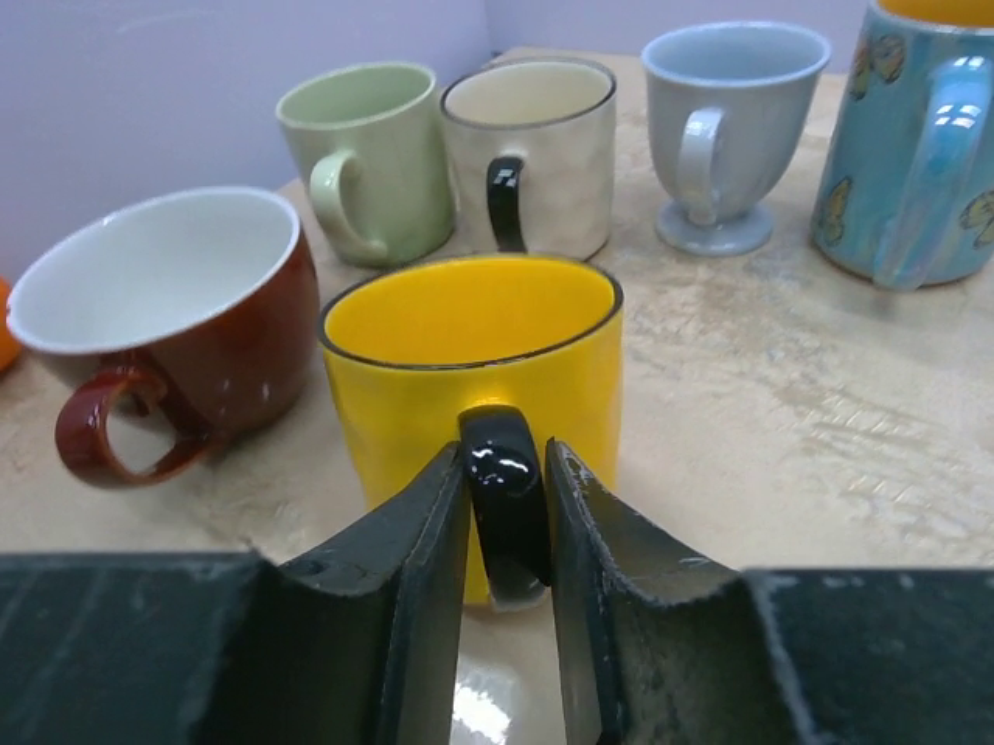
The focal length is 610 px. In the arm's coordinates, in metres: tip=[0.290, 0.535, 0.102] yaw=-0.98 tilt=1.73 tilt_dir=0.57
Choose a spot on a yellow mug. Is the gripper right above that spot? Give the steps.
Yellow mug: at (474, 348)
Going straight down, the gripper lands at: (503, 455)
Offset right in the picture ≈ -0.014 m
Offset up in the picture ≈ 0.071 m
Picture right, in the arm's axes = (cos(yaw), sin(yaw)) = (cos(-0.98), sin(-0.98)) = (0.557, -0.830)
Picture up, in the arm's axes = (-sin(yaw), cos(yaw)) = (0.830, 0.557)
Move = offset right × picture right + offset up × picture up = -0.014 × (0.557, -0.830) + 0.071 × (0.830, 0.557) = (0.051, 0.051) m
New position = tip + move = (0.290, 0.535) + (0.051, 0.051) = (0.341, 0.586) m
Length of the move = √(0.051² + 0.051²) = 0.072 m
Lined up (within 0.02 m)? 0.072 ≥ 0.02, so no
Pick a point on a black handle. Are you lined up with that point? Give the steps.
Black handle: at (502, 466)
Going straight down, the gripper lands at: (503, 455)
Offset right in the picture ≈ 0.002 m
Offset up in the picture ≈ -0.020 m
Picture right, in the arm's axes = (cos(yaw), sin(yaw)) = (cos(-0.98), sin(-0.98)) = (0.557, -0.830)
Picture up, in the arm's axes = (-sin(yaw), cos(yaw)) = (0.830, 0.557)
Move = offset right × picture right + offset up × picture up = 0.002 × (0.557, -0.830) + (-0.020) × (0.830, 0.557) = (-0.015, -0.013) m
New position = tip + move = (0.290, 0.535) + (-0.015, -0.013) = (0.275, 0.522) m
Length of the move = √((-0.015)² + (-0.013)²) = 0.01985 m
Lined up (within 0.02 m)? 0.01985 < 0.02, so yes
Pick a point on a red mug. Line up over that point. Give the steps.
Red mug: at (177, 306)
Going straight down, the gripper lands at: (503, 455)
Offset right in the picture ≈ -0.158 m
Offset up in the picture ≈ 0.135 m
Picture right, in the arm's axes = (cos(yaw), sin(yaw)) = (cos(-0.98), sin(-0.98)) = (0.557, -0.830)
Picture up, in the arm's axes = (-sin(yaw), cos(yaw)) = (0.830, 0.557)
Move = offset right × picture right + offset up × picture up = -0.158 × (0.557, -0.830) + 0.135 × (0.830, 0.557) = (0.024, 0.206) m
New position = tip + move = (0.290, 0.535) + (0.024, 0.206) = (0.314, 0.741) m
Length of the move = √(0.024² + 0.206²) = 0.207 m
Lined up to begin with (within 0.02 m)? 0.207 ≥ 0.02, so no
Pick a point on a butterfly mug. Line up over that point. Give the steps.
Butterfly mug: at (903, 218)
Going straight down, the gripper lands at: (503, 455)
Offset right in the picture ≈ 0.152 m
Offset up in the picture ≈ 0.116 m
Picture right, in the arm's axes = (cos(yaw), sin(yaw)) = (cos(-0.98), sin(-0.98)) = (0.557, -0.830)
Picture up, in the arm's axes = (-sin(yaw), cos(yaw)) = (0.830, 0.557)
Move = offset right × picture right + offset up × picture up = 0.152 × (0.557, -0.830) + 0.116 × (0.830, 0.557) = (0.181, -0.062) m
New position = tip + move = (0.290, 0.535) + (0.181, -0.062) = (0.471, 0.473) m
Length of the move = √(0.181² + (-0.062)²) = 0.191 m
Lined up to begin with (within 0.02 m)? 0.191 ≥ 0.02, so no
